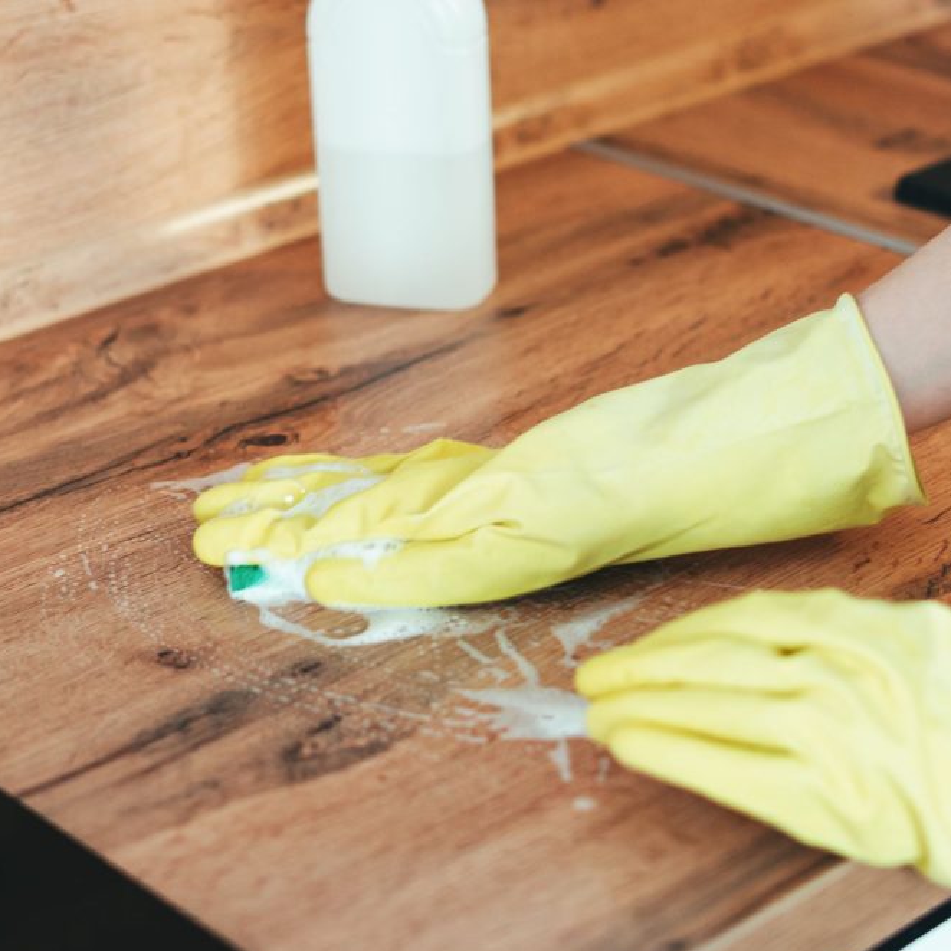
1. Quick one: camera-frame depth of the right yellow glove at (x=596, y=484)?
About 112.9 cm.
